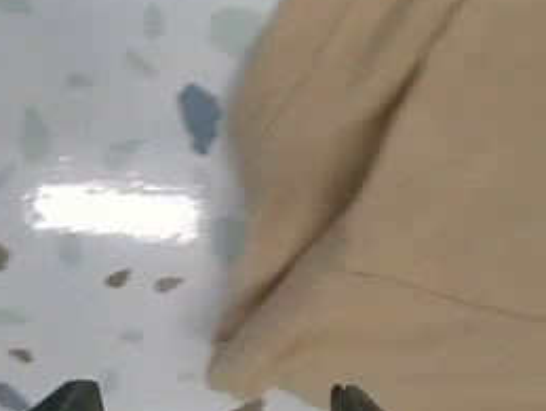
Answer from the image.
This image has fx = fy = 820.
1. Kindly provide the distance between the point at (509, 178) and the point at (329, 344). I need it in inches. Digits only.
3.1
2. Calculate the distance from the point at (458, 272) to the point at (22, 15). I need it in inches. Digits only.
6.2
3. Please compute the straight-line distance between the point at (207, 197) and the point at (384, 51). I need it in inches. Digits only.
2.8
4. Camera-to-point at (382, 374) range in inches? Digits only.
10.9
5. Along the viewing direction, how far away is the point at (22, 15) in inches? Digits only.
9.7
6. depth from camera for the point at (384, 51)
I need it in inches. Digits only.
9.8
7. what depth is the point at (458, 272) at
I need it in inches. Digits only.
10.5
8. If I'm looking through this camera, how far away is the point at (329, 344) in inches? Digits only.
10.8
